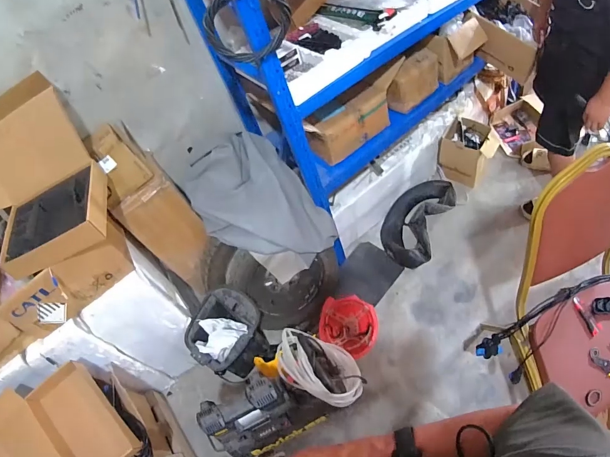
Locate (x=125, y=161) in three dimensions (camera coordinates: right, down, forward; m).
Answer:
(-0.576, -0.203, 1.125)

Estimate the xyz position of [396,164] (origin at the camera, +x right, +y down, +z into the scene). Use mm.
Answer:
(400, -270, 1621)

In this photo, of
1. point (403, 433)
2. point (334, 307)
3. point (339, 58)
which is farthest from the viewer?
point (334, 307)

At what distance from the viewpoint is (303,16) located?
1.142 meters

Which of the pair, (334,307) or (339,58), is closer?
(339,58)

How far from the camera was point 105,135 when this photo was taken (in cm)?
105.9

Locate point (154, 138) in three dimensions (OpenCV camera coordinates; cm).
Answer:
(-53.0, -31.0, 125.6)

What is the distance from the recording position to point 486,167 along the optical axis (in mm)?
1766

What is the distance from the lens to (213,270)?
1.431m

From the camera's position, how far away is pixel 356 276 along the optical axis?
168.8 cm

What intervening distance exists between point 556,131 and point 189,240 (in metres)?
1.445

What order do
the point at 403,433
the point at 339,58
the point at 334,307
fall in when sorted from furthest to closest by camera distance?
the point at 334,307 > the point at 339,58 > the point at 403,433

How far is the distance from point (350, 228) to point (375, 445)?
129.0cm

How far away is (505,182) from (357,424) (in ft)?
4.248

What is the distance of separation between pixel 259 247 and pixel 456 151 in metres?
0.943

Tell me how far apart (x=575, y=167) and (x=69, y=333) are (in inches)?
57.86

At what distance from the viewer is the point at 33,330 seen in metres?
0.998

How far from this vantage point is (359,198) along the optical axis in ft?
5.256

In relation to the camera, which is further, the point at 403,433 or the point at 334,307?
the point at 334,307

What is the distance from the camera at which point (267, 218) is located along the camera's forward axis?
4.334 ft

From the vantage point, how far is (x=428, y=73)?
128.6 centimetres

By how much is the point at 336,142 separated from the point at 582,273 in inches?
48.14
